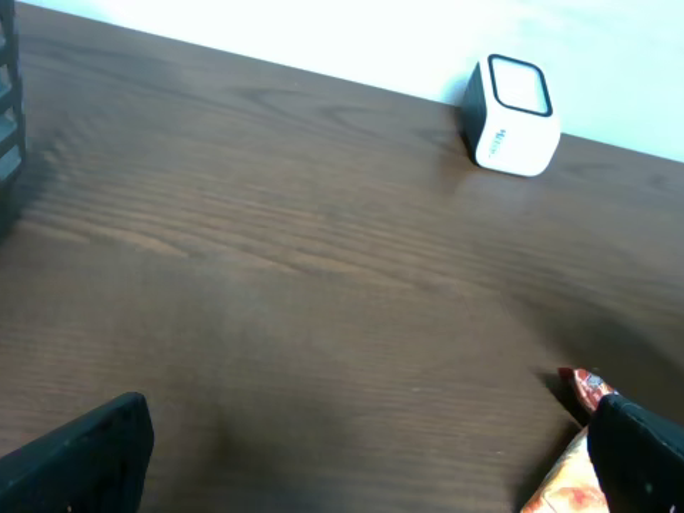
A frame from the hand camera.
Of the surface at 94,432 and the surface at 644,148, the shallower in depth is the surface at 94,432.
The estimated distance from the surface at 312,232 to the surface at 94,432 is 0.281 metres.
In this image, the surface at 267,282 is behind the surface at 77,335 by roughly 0.057 metres.
Between the surface at 74,22 and the surface at 667,453, the more distant from the lens is the surface at 74,22.
The surface at 312,232 sits 0.359 metres from the camera.
The distance from the surface at 74,22 to the surface at 267,282 is 0.428 metres.
